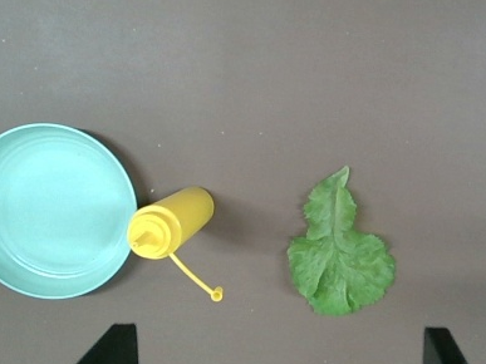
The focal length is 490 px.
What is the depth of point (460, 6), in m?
0.54
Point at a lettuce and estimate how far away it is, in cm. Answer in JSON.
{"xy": [339, 257], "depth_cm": 55.2}
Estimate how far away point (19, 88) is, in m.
0.55
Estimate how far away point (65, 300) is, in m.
0.57
